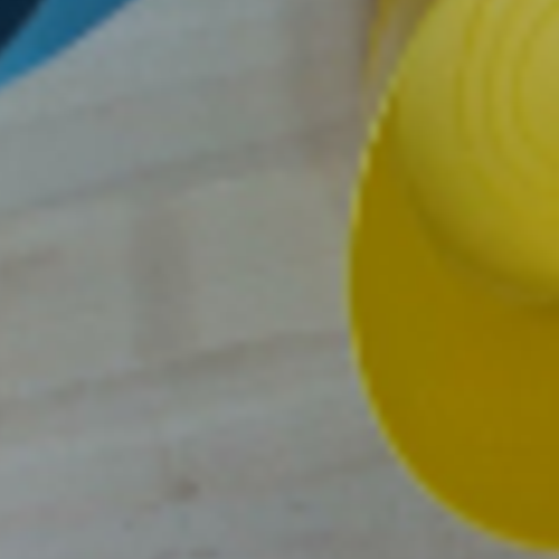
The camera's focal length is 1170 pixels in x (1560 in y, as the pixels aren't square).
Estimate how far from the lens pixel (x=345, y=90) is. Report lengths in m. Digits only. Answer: 0.242
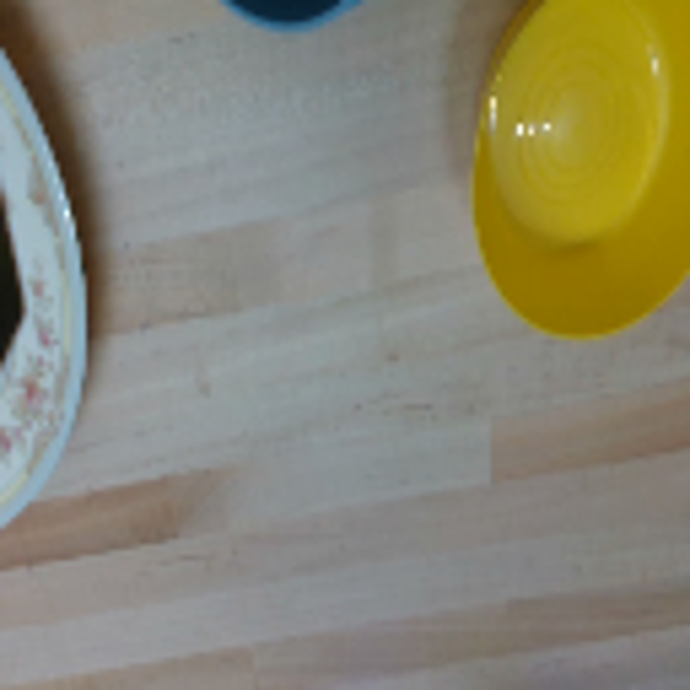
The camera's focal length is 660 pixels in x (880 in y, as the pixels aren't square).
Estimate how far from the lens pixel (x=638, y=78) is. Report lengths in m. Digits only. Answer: 0.309
